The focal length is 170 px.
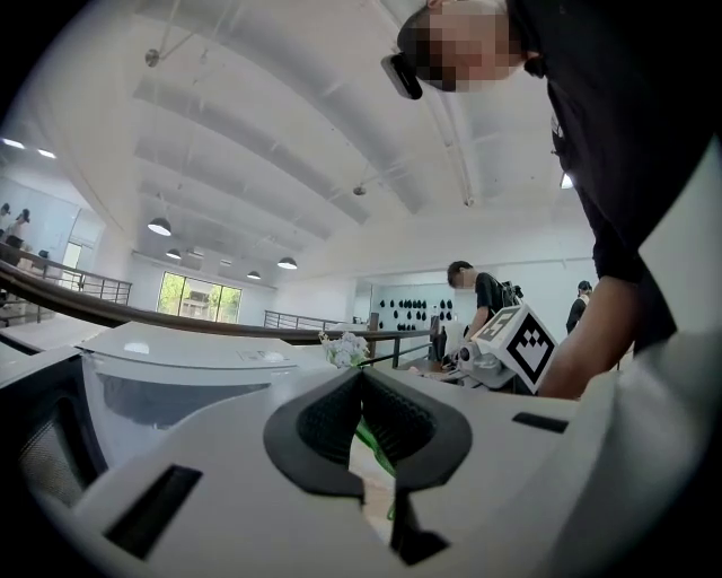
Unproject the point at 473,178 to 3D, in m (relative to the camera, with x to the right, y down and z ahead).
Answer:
(1.851, -1.746, 2.204)

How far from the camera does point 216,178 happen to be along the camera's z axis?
8.454 ft

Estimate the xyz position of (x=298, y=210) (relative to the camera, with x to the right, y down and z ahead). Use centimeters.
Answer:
(-147.3, -183.2, 381.1)

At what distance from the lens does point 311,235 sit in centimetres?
466.6

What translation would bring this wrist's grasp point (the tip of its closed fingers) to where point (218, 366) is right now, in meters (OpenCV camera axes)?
(-0.215, 0.065, 0.085)

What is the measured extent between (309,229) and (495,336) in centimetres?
477.6

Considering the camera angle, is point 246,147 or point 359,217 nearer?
point 246,147

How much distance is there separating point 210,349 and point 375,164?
3009mm

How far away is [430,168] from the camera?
237.1cm

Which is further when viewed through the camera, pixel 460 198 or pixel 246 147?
pixel 460 198

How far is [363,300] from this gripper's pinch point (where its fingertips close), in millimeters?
5300

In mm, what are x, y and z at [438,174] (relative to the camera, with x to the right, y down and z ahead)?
(1330, -1887, 2431)

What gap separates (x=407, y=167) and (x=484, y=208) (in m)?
1.70

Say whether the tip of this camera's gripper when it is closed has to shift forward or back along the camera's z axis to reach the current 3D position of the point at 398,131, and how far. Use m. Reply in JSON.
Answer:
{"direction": "forward", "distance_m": 1.751}

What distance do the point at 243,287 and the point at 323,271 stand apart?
113.26 inches

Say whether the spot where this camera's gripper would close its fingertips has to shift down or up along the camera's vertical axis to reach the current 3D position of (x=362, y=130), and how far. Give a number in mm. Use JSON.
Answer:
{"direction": "up", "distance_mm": 2256}

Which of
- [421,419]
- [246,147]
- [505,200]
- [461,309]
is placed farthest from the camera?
[461,309]

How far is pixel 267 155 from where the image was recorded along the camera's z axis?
227.8 centimetres

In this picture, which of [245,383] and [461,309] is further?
[461,309]

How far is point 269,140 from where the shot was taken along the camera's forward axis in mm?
2102

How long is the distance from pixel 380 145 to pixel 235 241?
4.79m

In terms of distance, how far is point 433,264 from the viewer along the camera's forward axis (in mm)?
3196

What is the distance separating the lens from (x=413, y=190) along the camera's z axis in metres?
2.95

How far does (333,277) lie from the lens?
4.63m

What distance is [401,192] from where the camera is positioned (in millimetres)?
2967

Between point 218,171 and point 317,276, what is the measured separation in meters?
3.57

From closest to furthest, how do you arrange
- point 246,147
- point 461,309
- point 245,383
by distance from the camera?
point 245,383
point 246,147
point 461,309
